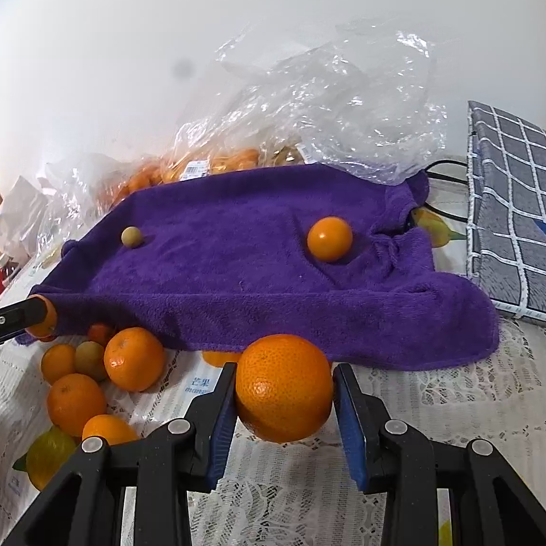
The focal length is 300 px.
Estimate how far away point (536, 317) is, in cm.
13.4
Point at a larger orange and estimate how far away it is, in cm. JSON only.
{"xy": [285, 388], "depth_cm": 9.4}
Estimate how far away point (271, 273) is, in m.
0.21
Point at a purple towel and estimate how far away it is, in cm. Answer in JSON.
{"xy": [222, 274], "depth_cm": 22.4}
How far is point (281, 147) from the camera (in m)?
0.34
